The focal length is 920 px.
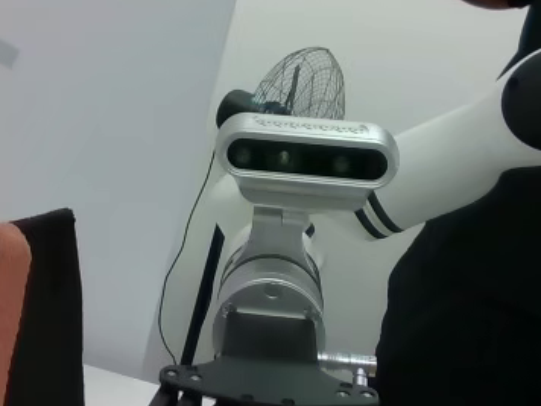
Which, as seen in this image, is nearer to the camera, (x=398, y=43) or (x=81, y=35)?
(x=81, y=35)

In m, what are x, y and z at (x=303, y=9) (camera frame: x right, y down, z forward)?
(0.078, -0.465, 2.230)

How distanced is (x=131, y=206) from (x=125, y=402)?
190 mm

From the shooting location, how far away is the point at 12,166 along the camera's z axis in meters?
0.874

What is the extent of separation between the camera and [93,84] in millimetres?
872

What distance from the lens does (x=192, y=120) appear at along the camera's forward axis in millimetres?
881

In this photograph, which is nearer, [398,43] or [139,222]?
[139,222]

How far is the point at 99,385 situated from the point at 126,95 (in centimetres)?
27.2

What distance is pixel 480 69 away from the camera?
2.268 meters

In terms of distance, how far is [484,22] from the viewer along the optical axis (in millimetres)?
2263

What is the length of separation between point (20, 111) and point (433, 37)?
155.4 cm

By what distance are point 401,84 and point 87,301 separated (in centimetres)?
150.6

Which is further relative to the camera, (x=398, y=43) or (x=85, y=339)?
(x=398, y=43)

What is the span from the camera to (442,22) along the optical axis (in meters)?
2.257

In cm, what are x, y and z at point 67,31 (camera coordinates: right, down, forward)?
(-19.3, -16.4, 86.6)

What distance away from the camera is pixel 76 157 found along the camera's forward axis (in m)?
0.877

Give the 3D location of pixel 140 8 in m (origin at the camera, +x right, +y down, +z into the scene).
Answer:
(-0.123, -0.185, 0.868)

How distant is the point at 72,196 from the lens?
2.889 ft

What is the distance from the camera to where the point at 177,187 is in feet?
2.909

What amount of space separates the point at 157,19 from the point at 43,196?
0.666 ft

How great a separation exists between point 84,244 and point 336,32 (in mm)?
1469
